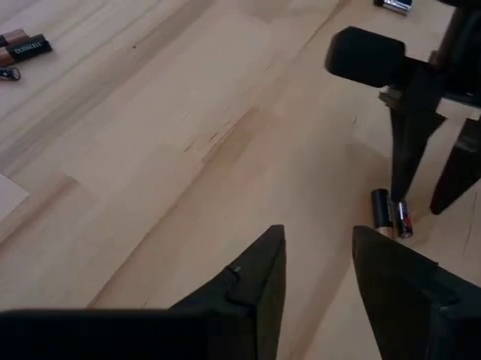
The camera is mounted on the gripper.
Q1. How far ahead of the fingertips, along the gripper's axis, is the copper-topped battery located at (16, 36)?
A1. 223 mm

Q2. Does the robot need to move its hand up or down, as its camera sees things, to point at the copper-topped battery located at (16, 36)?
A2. up

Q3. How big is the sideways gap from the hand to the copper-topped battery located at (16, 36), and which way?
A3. 258 mm to the left

